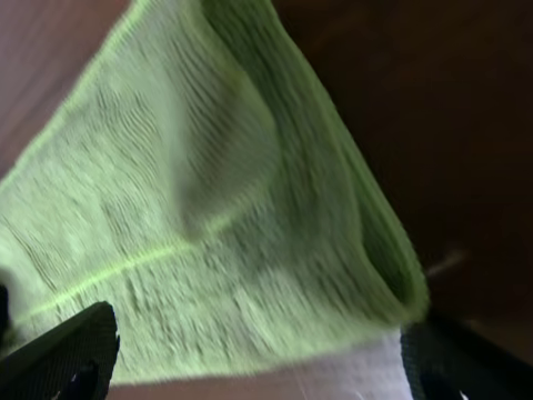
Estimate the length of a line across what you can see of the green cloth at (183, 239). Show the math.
Actual size ~ 12.8 cm
Edges: (96, 54), (246, 372)
Size in pixels = sqrt((246 - 96)**2 + (372 - 54)**2) = 352 px
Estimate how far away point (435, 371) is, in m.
0.073
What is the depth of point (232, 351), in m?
0.119
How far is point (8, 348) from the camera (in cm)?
23.5
